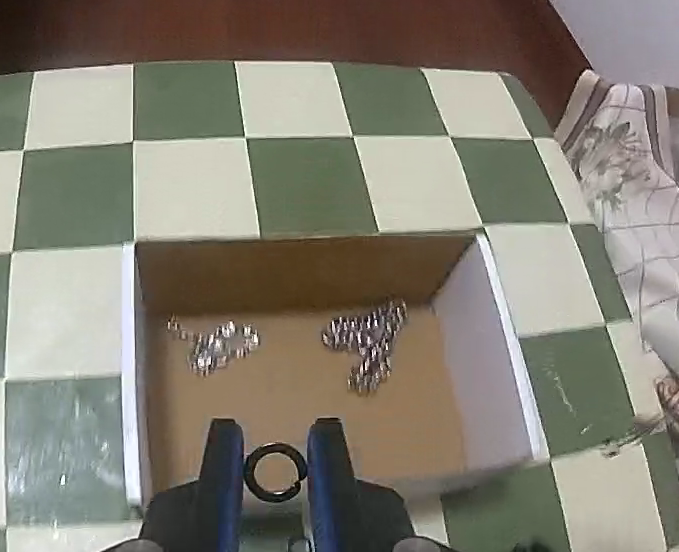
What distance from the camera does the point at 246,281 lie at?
0.316 meters

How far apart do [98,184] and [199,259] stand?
0.121 m

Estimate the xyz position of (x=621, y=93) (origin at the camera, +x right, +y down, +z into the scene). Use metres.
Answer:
(0.388, -0.243, 0.745)

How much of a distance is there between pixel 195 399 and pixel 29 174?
0.610ft

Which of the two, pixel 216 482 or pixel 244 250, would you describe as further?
pixel 244 250

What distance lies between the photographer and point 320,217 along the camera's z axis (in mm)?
387

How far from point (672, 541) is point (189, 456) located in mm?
308

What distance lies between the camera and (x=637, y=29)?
102.6cm

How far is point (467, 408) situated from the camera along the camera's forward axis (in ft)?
1.081

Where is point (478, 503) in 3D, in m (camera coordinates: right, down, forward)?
(0.079, 0.125, 0.319)

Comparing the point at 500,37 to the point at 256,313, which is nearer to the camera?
the point at 256,313

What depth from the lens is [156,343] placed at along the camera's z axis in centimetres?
32.1

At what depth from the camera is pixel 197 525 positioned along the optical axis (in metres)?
0.091

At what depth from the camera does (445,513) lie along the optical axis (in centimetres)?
31.2

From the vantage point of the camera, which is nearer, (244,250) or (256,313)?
(244,250)

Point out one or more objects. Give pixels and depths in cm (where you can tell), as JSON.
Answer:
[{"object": "open cardboard box", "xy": [507, 367], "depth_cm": 28.7}, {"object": "small dark ring", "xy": [299, 547]}, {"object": "black ring", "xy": [274, 472]}]

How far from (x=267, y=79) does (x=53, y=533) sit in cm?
33.8

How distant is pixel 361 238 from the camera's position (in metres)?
0.301
